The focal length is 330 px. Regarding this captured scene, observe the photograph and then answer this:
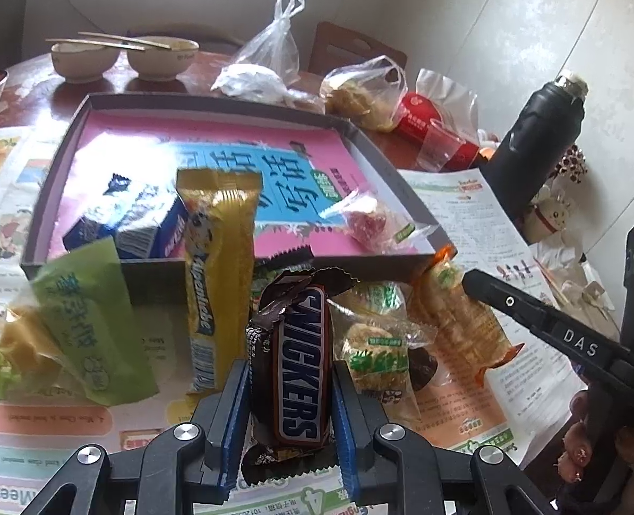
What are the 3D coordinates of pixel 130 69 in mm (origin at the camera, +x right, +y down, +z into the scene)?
(-295, -318, 411)

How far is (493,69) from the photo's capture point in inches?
33.65

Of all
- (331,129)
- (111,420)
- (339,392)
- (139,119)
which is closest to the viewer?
(339,392)

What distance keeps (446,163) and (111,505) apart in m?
0.593

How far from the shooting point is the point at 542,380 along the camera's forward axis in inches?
10.16

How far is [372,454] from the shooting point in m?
0.070

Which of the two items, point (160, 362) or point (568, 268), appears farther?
point (568, 268)

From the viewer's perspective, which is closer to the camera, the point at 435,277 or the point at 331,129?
the point at 435,277

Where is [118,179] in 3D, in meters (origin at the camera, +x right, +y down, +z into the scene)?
(-0.129, -0.054, 0.183)

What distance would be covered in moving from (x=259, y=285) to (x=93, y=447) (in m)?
0.112

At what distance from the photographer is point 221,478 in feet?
0.199

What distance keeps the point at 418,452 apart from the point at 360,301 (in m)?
0.128

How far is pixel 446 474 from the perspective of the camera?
6.1 cm

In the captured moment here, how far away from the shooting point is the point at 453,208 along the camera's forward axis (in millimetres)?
426

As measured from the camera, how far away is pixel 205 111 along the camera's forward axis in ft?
1.006

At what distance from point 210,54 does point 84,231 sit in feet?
2.114

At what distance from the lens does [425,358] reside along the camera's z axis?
18.5 centimetres

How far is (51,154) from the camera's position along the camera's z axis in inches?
8.48

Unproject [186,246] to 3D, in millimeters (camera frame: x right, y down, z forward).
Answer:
(-55, -5, 132)

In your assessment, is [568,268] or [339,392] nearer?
[339,392]

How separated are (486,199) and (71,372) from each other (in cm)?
54.0

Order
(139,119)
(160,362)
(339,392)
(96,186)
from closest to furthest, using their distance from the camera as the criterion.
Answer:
(339,392)
(160,362)
(96,186)
(139,119)

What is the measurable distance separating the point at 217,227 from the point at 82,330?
79 mm
